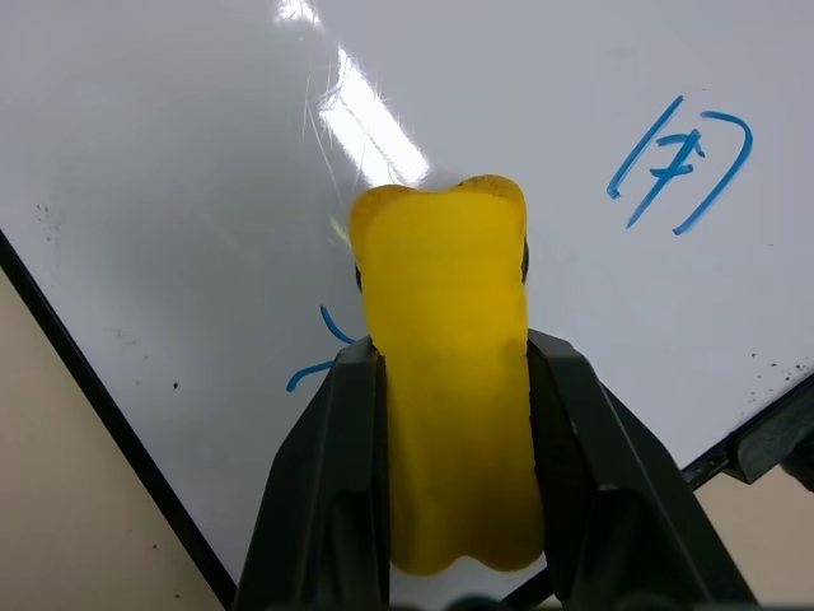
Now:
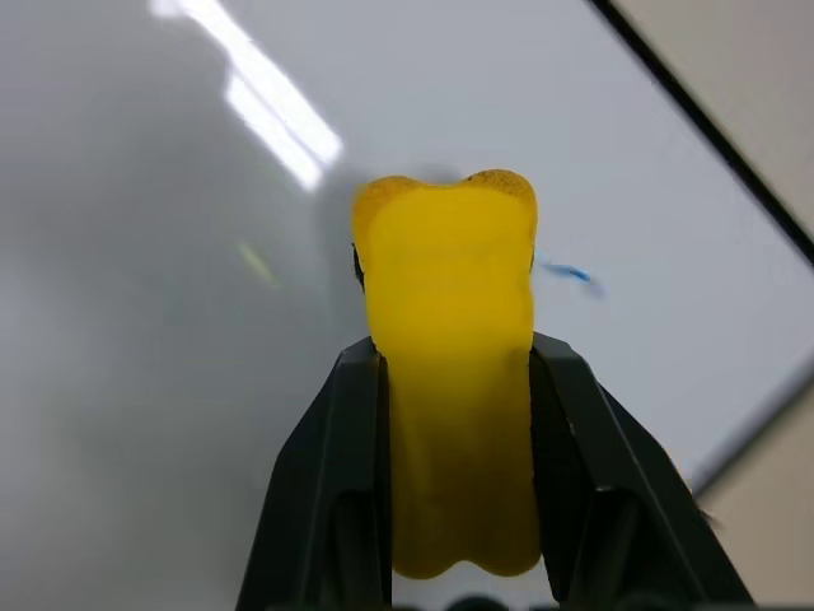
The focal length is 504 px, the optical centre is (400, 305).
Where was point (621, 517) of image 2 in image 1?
on the gripper
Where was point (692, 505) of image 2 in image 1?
on the gripper
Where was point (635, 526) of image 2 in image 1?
on the gripper
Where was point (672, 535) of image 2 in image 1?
on the gripper
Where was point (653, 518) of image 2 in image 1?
on the gripper
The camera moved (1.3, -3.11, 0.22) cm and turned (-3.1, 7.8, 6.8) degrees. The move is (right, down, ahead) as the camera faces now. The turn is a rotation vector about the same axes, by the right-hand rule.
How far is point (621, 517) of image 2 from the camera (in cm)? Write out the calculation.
In image 1: it moves with the camera, so can't triangulate
Estimated depth ~ 6.3 cm
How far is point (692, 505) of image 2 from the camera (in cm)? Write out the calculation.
In image 1: it moves with the camera, so can't triangulate
Estimated depth ~ 6.1 cm
